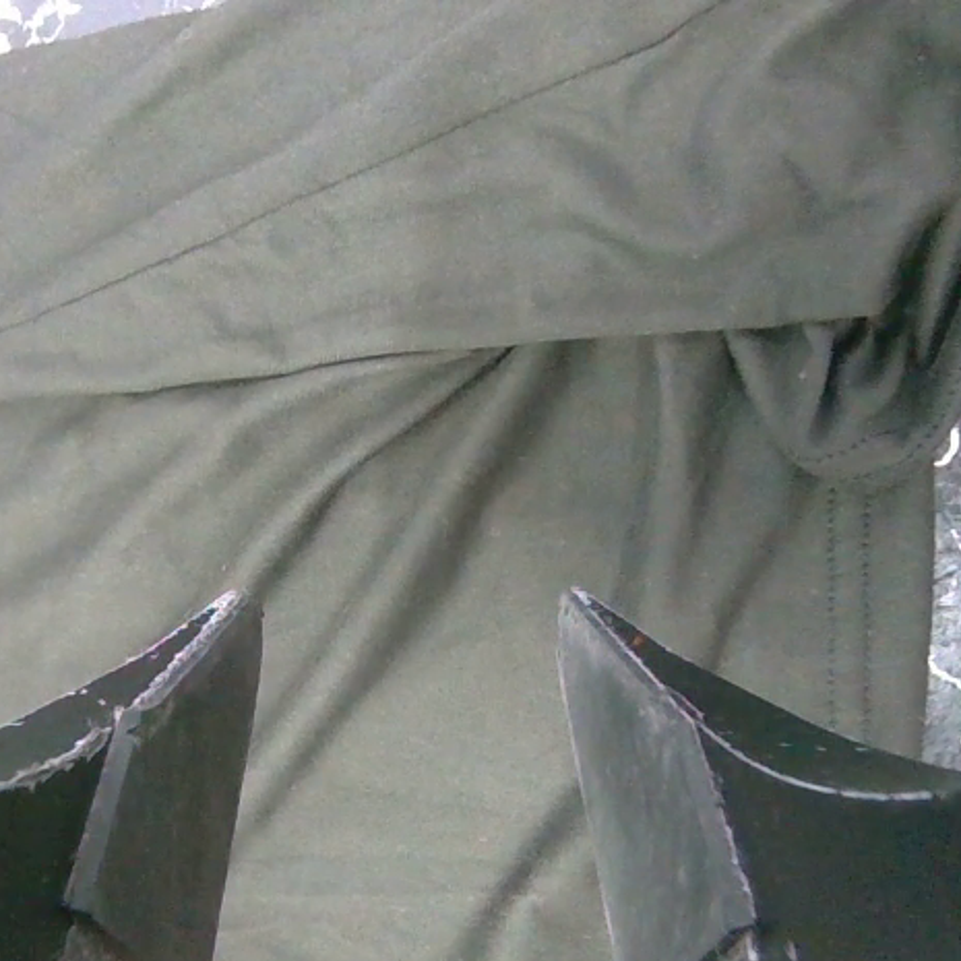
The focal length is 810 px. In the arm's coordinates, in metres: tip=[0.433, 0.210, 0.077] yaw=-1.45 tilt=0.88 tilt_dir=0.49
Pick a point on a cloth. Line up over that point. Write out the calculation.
Cloth: at (393, 319)
Spot straight below the gripper: (503, 564)
Gap right in the image ≈ -0.029 m
Gap up in the image ≈ 0.063 m
Image right, in the arm's axes = (cos(yaw), sin(yaw)) = (cos(-1.45), sin(-1.45)) = (0.121, -0.993)
Image up, in the arm's axes = (-sin(yaw), cos(yaw)) = (0.993, 0.121)
Move = gap right · image right + gap up · image up = -0.029 · (0.121, -0.993) + 0.063 · (0.993, 0.121) = (0.059, 0.036) m
New position = tip + move = (0.433, 0.210) + (0.059, 0.036) = (0.492, 0.246) m
Length of the move = √(0.059² + 0.036²) = 0.069 m
Lined up before the move (within 0.02 m)? 0.069 ≥ 0.02, so no
